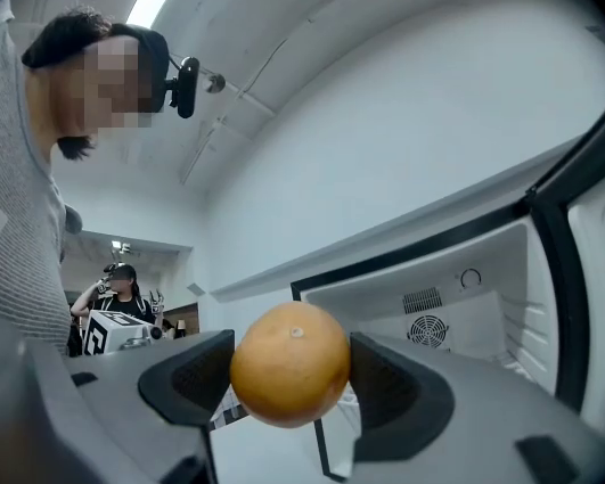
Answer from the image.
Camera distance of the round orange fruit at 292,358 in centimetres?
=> approx. 6.6 centimetres
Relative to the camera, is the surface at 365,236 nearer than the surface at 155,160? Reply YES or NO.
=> YES
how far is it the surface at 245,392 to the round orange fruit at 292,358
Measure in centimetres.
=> approx. 3.1 centimetres
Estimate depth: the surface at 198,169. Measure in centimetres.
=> approx. 216.5 centimetres
